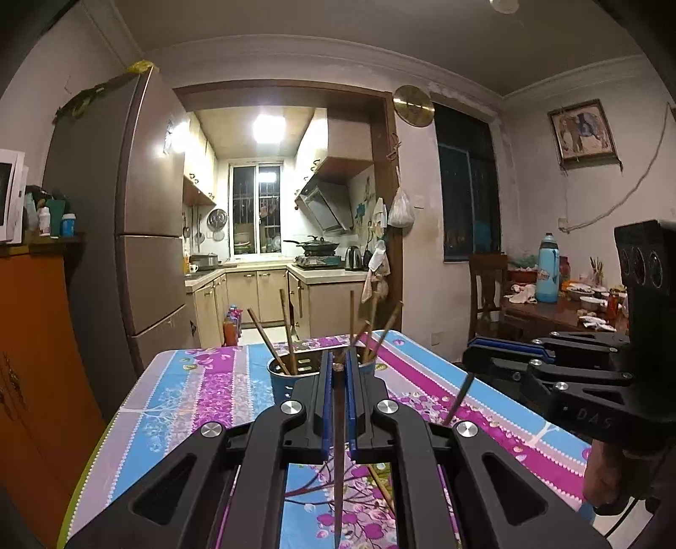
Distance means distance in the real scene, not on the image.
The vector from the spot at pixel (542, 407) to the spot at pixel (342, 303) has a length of 1.8 meters.
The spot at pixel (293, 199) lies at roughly 3.5 meters from the camera.
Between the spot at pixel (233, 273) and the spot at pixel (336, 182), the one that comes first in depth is the spot at pixel (336, 182).
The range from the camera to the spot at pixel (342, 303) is 1.9 meters.
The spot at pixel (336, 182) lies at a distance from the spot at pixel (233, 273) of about 1.7 meters.
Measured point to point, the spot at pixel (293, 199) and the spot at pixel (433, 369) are 3.4 meters apart.
